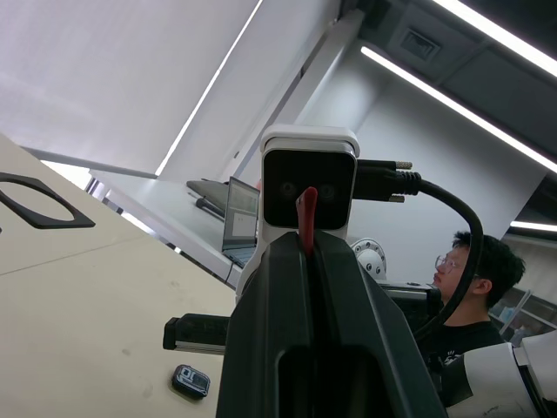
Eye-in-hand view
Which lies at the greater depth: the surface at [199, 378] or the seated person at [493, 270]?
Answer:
The farther one is the seated person at [493, 270].
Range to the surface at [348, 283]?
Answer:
It's about 6.8 centimetres away.
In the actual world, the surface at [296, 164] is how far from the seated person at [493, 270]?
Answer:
Around 96.2 centimetres, point to point.
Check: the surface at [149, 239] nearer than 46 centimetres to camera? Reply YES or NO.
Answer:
NO.
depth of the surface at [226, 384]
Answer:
Approximately 5.7 centimetres.
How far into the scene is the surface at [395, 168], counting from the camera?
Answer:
Maybe 15.5 centimetres.
